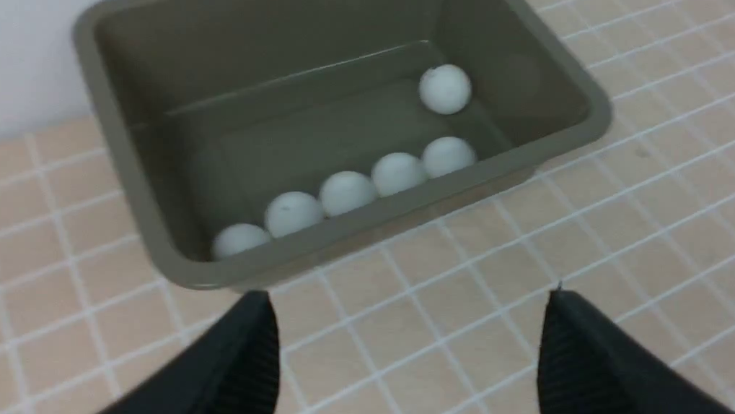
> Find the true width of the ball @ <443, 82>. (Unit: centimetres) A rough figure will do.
4 centimetres.
